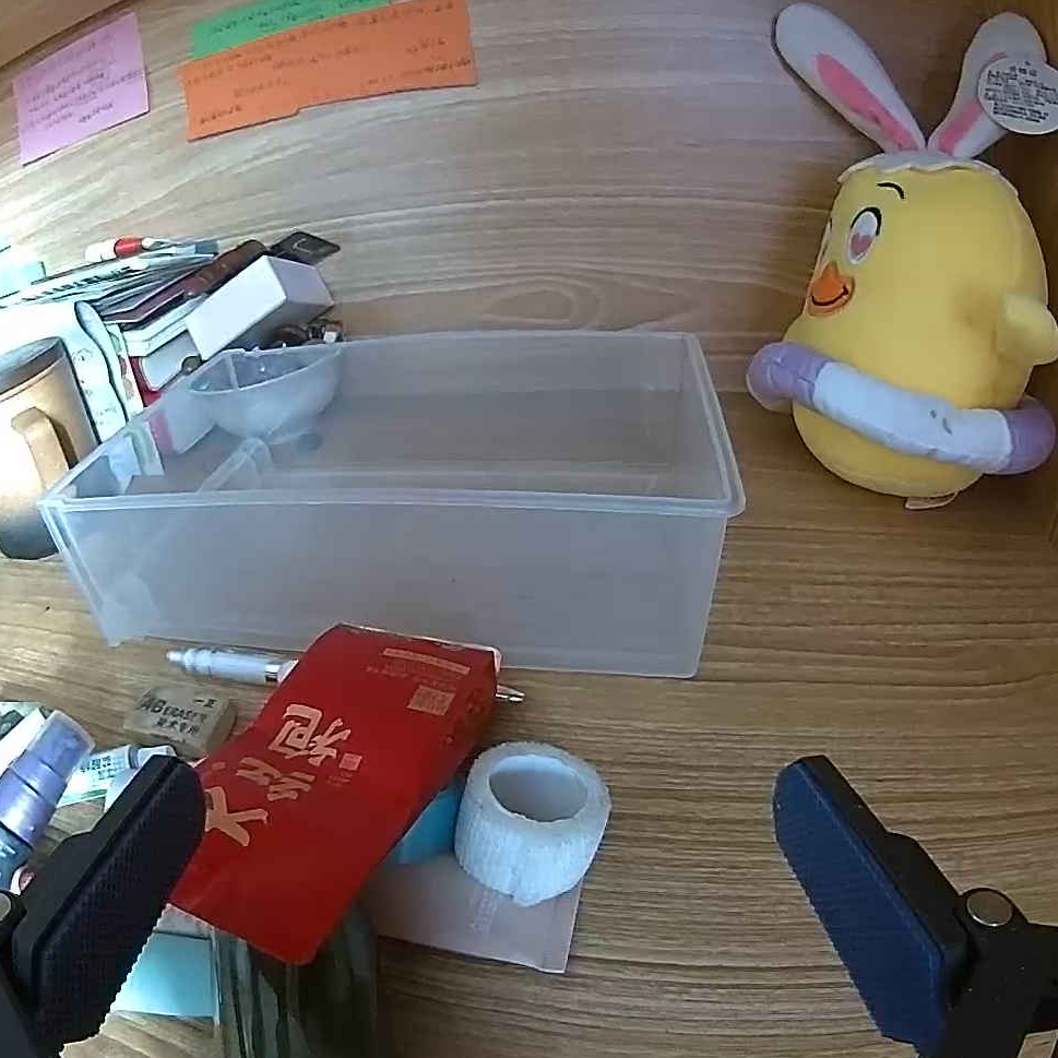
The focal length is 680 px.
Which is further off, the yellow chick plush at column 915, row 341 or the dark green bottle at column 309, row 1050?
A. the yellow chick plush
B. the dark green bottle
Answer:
A
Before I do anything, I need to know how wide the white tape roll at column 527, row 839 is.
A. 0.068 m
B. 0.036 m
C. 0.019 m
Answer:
B
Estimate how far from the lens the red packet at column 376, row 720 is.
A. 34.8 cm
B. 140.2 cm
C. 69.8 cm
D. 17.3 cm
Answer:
D
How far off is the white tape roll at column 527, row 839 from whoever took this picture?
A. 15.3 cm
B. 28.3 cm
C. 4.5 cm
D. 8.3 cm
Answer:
A
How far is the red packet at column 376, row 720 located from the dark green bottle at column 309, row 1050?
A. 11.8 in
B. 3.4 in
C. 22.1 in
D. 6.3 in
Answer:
B
